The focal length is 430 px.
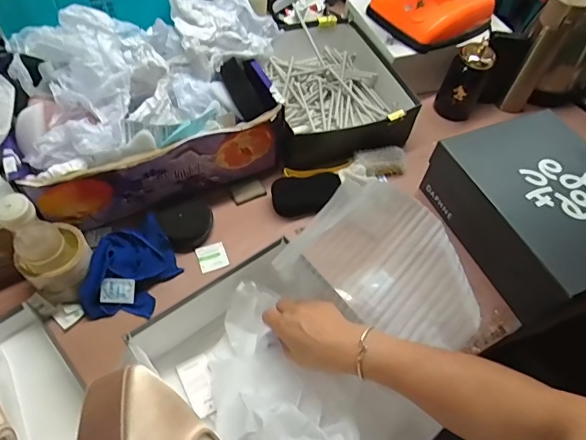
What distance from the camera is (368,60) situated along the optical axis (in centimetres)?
88.4

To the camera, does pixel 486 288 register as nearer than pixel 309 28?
Yes

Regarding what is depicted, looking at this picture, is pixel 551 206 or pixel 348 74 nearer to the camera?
pixel 551 206

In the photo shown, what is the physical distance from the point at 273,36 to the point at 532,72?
0.519 m

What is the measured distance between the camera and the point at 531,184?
66.4 centimetres

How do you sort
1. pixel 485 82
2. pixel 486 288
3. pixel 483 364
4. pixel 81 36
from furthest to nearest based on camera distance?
pixel 485 82
pixel 486 288
pixel 81 36
pixel 483 364

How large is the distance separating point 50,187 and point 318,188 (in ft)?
1.328

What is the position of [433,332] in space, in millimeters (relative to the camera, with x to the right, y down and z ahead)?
(166, 132, 503)

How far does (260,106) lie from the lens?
0.682 m

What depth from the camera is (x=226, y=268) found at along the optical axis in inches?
25.92

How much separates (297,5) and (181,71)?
44.2 centimetres

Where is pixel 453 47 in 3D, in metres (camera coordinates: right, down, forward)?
(0.302, -0.324, 0.811)

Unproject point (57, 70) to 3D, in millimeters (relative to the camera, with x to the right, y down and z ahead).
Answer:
(-341, -216, 619)

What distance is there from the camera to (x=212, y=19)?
0.702 m

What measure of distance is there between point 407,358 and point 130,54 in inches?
22.53

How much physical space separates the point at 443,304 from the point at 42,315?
544 millimetres

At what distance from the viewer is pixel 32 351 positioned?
1.890ft

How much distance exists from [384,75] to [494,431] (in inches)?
26.08

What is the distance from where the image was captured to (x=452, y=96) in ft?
2.835

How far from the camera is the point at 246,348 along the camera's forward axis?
1.869 ft

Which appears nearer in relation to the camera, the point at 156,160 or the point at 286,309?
the point at 286,309

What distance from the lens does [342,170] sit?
75.0 cm

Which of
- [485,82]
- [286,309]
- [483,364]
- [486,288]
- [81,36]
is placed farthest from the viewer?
[485,82]
